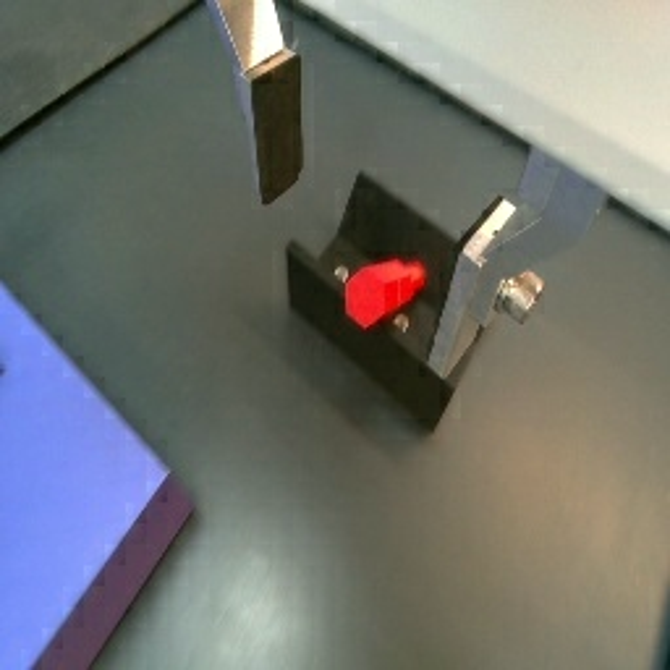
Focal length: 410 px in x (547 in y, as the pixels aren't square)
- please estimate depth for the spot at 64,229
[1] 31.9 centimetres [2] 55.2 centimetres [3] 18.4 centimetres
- [1]
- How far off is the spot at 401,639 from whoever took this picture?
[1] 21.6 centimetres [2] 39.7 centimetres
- [1]
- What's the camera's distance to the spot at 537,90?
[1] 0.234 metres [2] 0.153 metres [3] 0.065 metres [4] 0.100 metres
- [3]
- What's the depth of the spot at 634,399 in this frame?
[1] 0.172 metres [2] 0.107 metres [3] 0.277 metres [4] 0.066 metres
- [3]
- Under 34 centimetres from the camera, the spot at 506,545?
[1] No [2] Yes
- [2]
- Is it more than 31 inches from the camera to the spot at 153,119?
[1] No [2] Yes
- [1]
